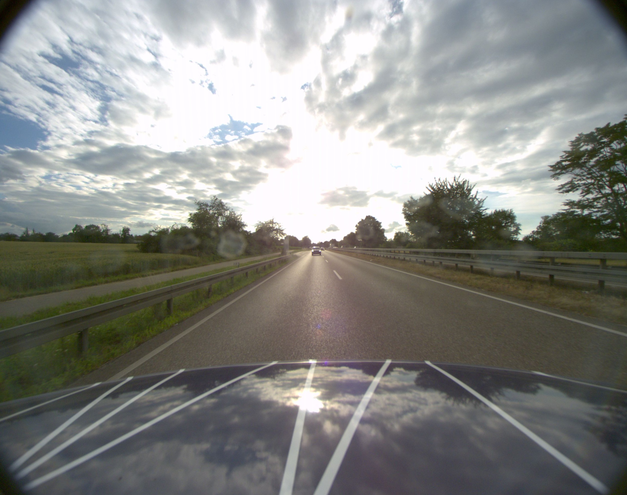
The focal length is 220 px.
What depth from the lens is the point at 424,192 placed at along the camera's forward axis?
1288 inches

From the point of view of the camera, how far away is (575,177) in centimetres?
1680

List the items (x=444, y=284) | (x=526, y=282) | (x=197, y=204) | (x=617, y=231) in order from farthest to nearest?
1. (x=197, y=204)
2. (x=617, y=231)
3. (x=526, y=282)
4. (x=444, y=284)

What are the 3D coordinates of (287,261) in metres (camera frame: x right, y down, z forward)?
(-3.20, 1.33, 25.58)

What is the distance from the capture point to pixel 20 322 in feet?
19.3

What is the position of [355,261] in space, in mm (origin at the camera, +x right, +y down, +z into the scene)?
(4260, 1150, 22872)

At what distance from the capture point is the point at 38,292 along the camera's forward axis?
9194mm

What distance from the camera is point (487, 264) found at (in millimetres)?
10249

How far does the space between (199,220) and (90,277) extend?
16.0m

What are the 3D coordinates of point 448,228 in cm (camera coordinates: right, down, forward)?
(1873, -303, 3094)

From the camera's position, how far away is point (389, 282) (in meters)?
9.58

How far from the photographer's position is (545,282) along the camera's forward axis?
8769mm

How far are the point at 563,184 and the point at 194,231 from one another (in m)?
36.9

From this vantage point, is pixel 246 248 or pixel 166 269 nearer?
pixel 166 269

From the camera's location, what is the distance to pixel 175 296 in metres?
5.50

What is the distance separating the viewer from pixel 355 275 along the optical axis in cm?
1226

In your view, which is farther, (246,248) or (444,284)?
(246,248)

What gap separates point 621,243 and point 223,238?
131 ft

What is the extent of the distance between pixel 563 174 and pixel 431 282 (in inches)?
725

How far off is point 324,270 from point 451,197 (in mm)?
30184

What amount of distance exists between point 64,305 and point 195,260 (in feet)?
47.2

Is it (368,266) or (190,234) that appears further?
(190,234)

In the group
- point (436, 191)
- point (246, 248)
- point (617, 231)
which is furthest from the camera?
point (246, 248)
